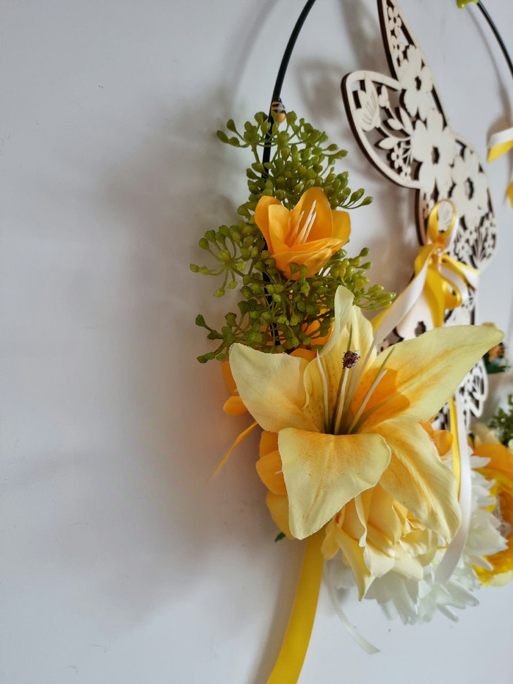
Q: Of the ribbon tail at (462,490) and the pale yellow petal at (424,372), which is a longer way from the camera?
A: the ribbon tail
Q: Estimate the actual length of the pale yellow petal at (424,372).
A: 79 mm
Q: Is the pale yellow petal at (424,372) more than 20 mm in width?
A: yes
